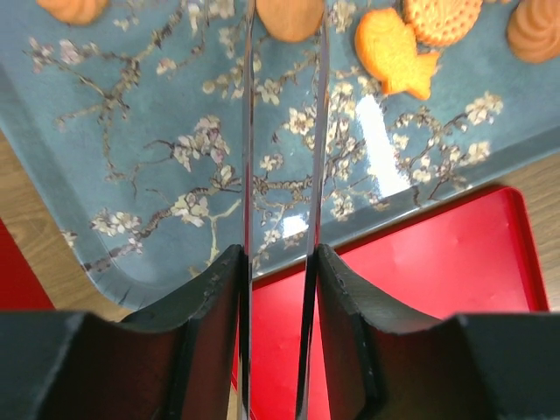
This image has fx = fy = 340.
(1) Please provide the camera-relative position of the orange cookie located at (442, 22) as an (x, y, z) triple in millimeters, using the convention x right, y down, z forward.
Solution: (97, -116, 206)
